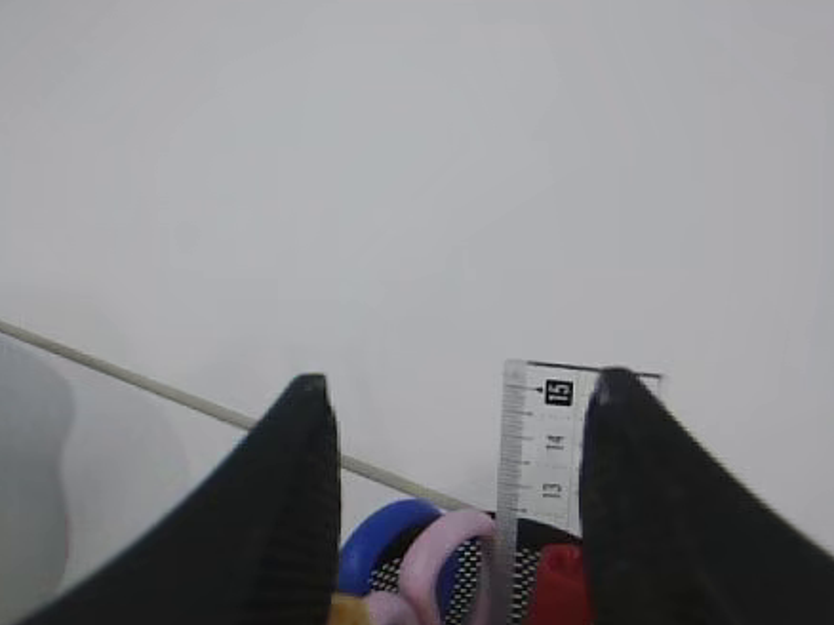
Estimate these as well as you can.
Input: Project the fingertip-to-ruler vector onto the approach axis: how long is it? In cm, please.
Output: 4.0 centimetres
Input: Where does the ruler sit, left or right, with respect to the gripper?
Output: Right
